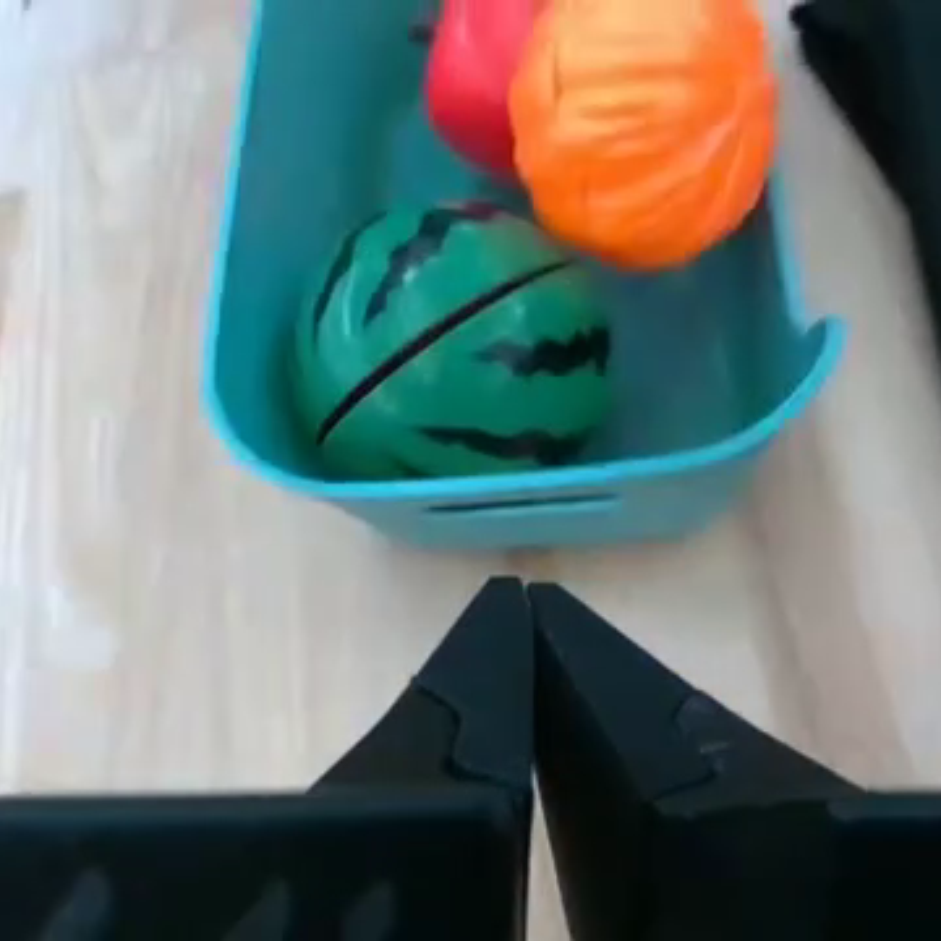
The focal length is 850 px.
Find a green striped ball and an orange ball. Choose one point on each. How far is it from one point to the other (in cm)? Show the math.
Green striped ball: at (450, 343), depth: about 13.9 cm
Orange ball: at (646, 126), depth: about 13.4 cm
Difference across the image: about 4.6 cm
Depth difference = 13.9 - 13.4 = 0.5 cm
Straight-line distance = sqrt(difference across the image^2 + depth difference^2) = sqrt(4.6^2 + 0.5^2) = 4.6 cm
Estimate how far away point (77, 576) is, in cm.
20.7
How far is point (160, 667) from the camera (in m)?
0.193
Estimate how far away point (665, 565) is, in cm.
17.4
